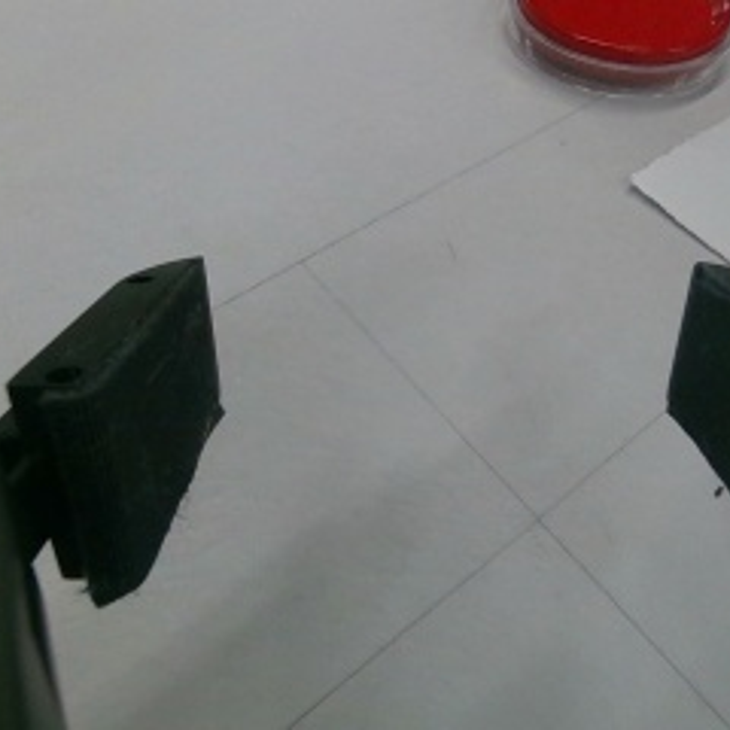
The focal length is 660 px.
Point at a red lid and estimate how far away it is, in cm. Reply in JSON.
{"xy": [609, 38], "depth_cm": 21.7}
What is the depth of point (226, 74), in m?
0.224
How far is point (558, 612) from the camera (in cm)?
13.3
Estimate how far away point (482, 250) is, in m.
0.185
